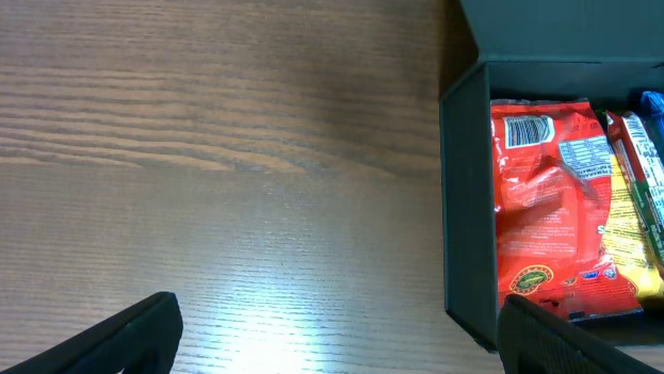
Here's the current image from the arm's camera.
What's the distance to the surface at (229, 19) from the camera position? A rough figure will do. approximately 294 millimeters
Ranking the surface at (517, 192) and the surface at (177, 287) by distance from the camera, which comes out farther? the surface at (177, 287)
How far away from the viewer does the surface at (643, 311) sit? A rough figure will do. approximately 247 millimeters
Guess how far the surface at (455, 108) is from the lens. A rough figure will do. approximately 258 millimeters
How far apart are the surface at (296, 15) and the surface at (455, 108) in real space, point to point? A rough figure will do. approximately 155 millimeters
